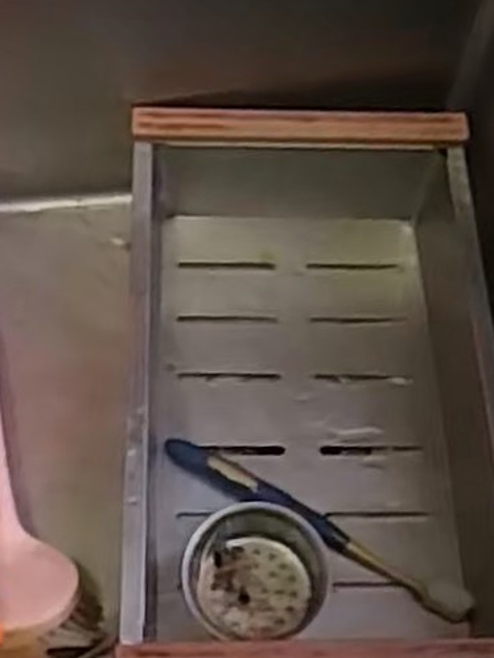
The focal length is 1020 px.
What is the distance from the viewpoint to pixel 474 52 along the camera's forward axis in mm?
604

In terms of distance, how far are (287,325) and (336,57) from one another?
162 mm

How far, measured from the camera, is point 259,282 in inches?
25.69

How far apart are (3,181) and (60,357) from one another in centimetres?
12.6

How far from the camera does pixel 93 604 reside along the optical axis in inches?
21.27

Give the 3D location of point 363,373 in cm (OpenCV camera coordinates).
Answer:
(7.1, 2.7, 62.5)

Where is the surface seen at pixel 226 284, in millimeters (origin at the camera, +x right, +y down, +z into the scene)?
(-13, -28, 651)

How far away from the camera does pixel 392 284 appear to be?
2.154 ft

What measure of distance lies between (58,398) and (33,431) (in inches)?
1.01

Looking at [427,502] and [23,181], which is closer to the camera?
[427,502]

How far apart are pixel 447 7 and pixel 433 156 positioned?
3.62 inches

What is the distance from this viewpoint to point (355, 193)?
2.169 ft

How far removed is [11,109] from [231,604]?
32.4 centimetres

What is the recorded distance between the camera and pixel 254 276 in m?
0.654

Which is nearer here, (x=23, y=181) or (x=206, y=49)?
(x=206, y=49)

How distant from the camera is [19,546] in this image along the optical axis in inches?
20.61

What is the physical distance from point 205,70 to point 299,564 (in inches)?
11.42

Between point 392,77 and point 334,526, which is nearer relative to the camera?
point 334,526

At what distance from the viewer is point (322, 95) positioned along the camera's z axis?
63.5cm

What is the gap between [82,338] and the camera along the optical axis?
640 mm

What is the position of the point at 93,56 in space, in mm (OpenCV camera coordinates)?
(-89, -157, 592)
